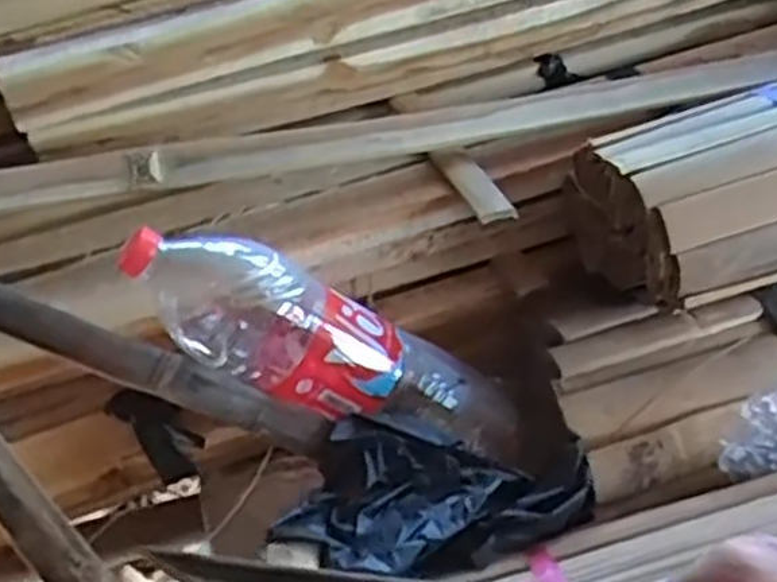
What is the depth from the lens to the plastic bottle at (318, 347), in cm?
60.1
